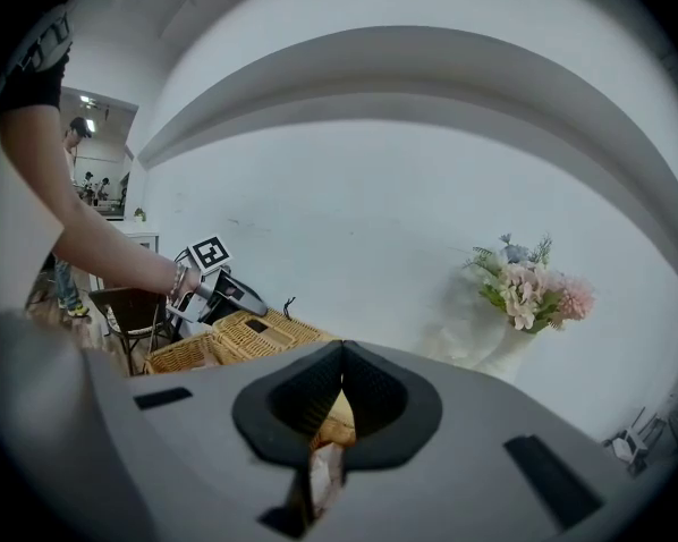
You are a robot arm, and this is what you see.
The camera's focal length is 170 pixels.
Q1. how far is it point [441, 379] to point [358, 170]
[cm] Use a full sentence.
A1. The distance from point [441, 379] to point [358, 170] is 42.7 cm.

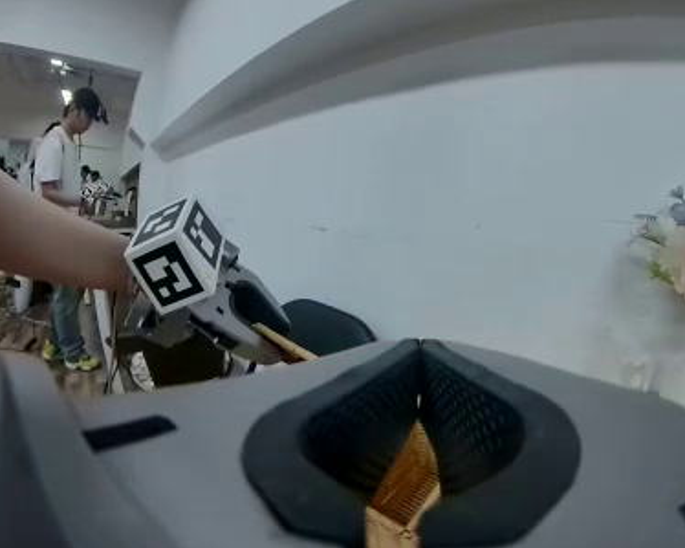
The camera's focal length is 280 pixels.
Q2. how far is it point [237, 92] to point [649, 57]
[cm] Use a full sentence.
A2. The distance from point [237, 92] to point [649, 57] is 129.0 cm.

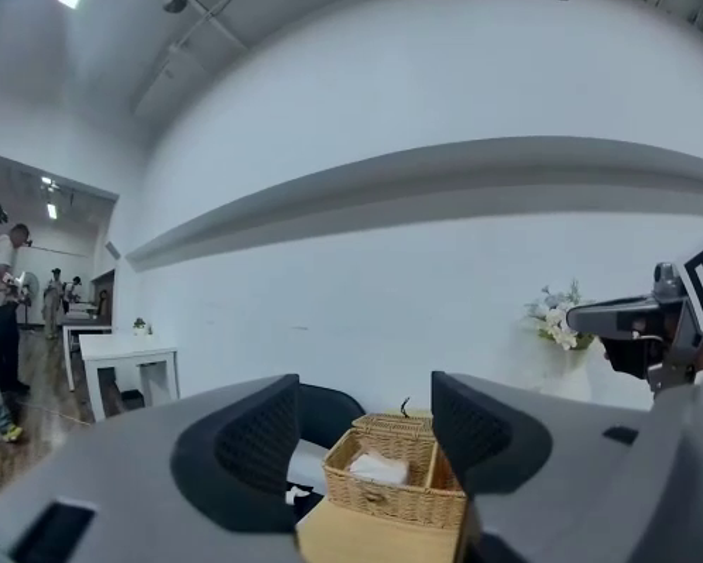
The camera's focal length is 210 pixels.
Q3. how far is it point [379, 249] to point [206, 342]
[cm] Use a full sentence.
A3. The distance from point [379, 249] to point [206, 342] is 104.6 cm.

